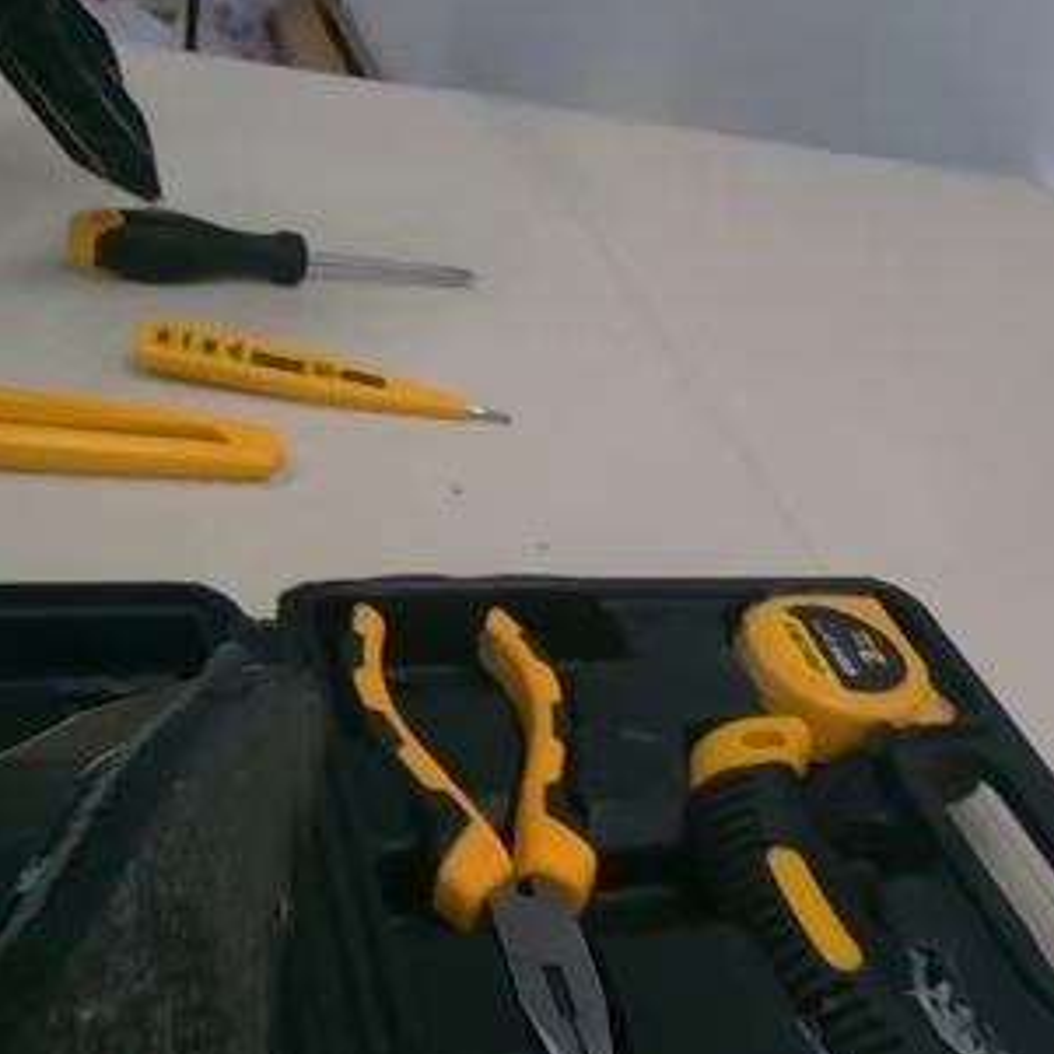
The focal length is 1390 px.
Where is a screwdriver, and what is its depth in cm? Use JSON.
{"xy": [145, 246], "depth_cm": 50.9}
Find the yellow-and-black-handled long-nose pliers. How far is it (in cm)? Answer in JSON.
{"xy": [534, 887], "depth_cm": 29.1}
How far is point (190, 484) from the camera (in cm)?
42.4
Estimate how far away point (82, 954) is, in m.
0.061
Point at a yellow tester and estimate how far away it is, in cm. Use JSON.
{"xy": [831, 660], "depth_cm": 37.6}
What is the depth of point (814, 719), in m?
0.359
